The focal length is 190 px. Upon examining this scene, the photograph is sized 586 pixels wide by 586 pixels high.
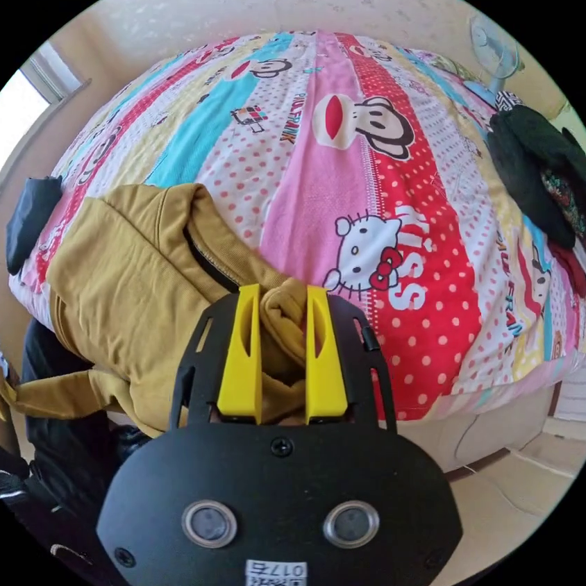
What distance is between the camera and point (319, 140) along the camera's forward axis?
0.711 feet

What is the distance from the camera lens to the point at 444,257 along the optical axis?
6.25 inches

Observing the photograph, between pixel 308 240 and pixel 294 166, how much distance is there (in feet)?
0.352

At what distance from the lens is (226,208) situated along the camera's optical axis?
7.30 inches

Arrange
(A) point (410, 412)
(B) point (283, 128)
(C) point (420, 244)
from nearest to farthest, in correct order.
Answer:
(A) point (410, 412)
(C) point (420, 244)
(B) point (283, 128)

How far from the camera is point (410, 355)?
0.142m

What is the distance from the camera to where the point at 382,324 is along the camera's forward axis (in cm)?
15.1

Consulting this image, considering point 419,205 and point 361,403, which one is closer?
point 361,403

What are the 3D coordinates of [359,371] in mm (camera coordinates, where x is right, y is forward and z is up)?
(27, 72, -31)

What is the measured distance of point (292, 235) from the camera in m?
0.175

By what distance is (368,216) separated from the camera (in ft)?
0.576

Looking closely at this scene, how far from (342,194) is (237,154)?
14.5cm

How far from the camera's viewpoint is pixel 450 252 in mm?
160

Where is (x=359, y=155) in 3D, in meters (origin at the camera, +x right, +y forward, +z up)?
(0.084, 0.200, 0.168)

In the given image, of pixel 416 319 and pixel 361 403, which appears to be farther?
pixel 416 319

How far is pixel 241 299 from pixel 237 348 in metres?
0.032

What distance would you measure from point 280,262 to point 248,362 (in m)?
0.111

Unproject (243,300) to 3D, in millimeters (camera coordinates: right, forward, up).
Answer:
(-27, 103, -4)

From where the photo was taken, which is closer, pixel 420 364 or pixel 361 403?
pixel 361 403

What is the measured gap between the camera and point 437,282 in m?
0.153

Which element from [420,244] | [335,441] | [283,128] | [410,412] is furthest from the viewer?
[283,128]

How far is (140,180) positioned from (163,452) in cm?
33.3

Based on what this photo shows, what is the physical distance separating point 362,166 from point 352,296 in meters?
0.157
